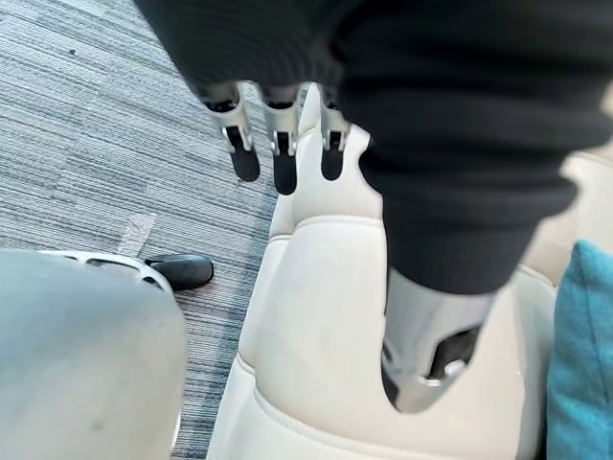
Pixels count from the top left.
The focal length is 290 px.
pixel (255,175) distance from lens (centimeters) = 18.1
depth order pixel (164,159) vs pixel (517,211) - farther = pixel (164,159)
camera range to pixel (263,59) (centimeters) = 6.5
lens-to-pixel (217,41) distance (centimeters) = 6.3
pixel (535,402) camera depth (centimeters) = 28.2
